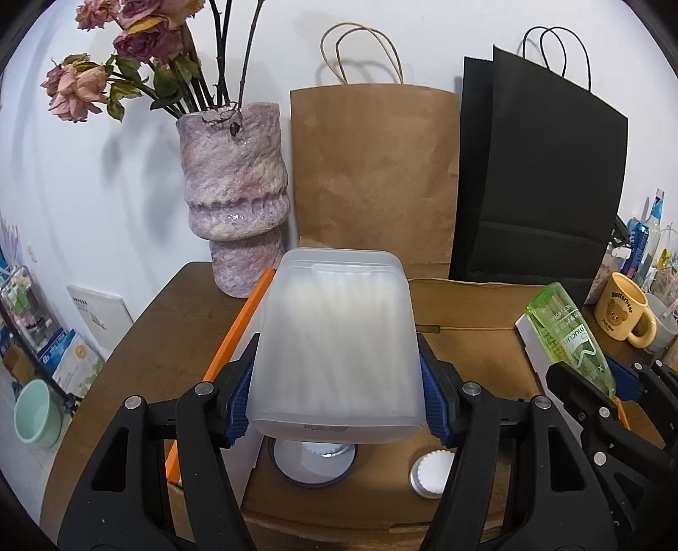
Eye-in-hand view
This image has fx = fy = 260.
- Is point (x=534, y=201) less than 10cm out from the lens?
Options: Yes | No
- No
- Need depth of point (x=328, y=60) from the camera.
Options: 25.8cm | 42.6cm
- 25.8cm
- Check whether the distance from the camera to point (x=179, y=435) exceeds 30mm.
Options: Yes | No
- Yes
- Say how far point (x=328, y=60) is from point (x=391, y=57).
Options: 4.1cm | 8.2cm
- 8.2cm
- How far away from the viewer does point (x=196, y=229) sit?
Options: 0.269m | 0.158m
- 0.269m
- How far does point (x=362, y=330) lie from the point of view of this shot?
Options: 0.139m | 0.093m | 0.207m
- 0.093m
